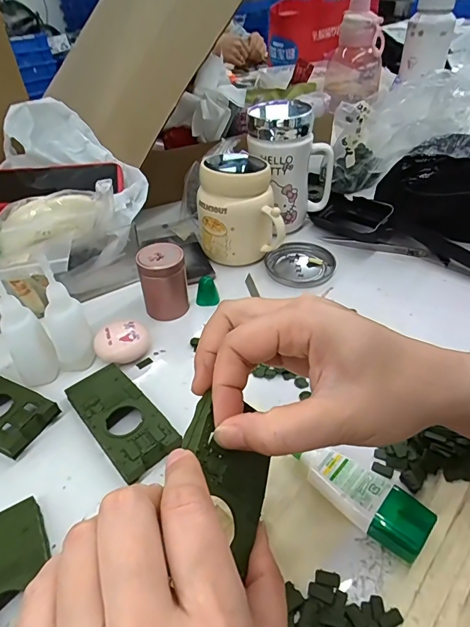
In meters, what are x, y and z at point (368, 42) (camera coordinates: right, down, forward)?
(0.234, -0.475, 0.708)

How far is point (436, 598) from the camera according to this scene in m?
0.23

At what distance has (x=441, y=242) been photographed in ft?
1.49

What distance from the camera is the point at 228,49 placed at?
4.083 feet

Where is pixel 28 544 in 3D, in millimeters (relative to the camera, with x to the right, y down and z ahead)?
(-122, 137, 239)

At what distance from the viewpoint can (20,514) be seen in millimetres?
254

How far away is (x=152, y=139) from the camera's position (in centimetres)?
46.3

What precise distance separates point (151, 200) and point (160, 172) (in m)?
0.04

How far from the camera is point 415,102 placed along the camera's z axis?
1.636 feet

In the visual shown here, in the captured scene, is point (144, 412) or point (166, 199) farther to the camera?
point (166, 199)

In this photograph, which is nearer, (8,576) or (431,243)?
(8,576)

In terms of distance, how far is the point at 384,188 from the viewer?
49.6 centimetres

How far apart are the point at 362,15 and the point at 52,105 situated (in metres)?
0.56

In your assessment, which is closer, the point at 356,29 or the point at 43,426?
the point at 43,426

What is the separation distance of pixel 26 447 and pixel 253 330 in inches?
8.63

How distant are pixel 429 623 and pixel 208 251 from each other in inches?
14.62

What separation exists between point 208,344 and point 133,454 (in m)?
0.12

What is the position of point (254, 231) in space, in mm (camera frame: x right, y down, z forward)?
(21, -90, 444)

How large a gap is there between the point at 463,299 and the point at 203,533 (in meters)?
0.39

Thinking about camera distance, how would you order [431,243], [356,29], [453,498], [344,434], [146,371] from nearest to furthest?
[344,434] → [453,498] → [146,371] → [431,243] → [356,29]

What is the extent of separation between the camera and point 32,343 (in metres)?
0.33

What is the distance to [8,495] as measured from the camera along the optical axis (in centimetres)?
27.9

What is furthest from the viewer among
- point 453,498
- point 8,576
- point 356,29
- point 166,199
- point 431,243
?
point 356,29
